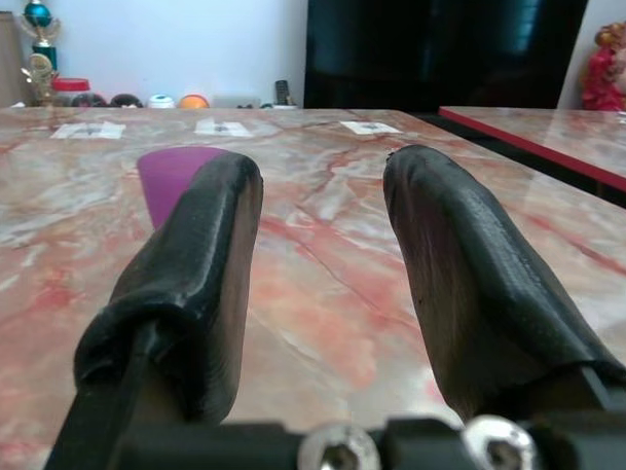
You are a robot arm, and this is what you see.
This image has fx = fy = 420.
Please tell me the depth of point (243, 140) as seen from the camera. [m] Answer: 0.719 meters.
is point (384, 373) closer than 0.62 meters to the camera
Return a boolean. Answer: True
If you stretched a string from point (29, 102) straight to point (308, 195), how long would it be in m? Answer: 0.942 meters.
